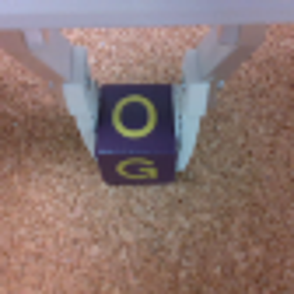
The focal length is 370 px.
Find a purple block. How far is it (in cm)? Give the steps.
Pixel: (134, 145)
Edges: (99, 134), (173, 134)
Span in the image = 173 - 99 = 74 px
Actual span: about 3.3 cm
Distance = focal length * actual span / span in the image = 370 * 3.3 / 74 = 16.5 cm
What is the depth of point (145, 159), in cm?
16.5
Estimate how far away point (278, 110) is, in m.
0.199
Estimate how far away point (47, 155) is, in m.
0.193
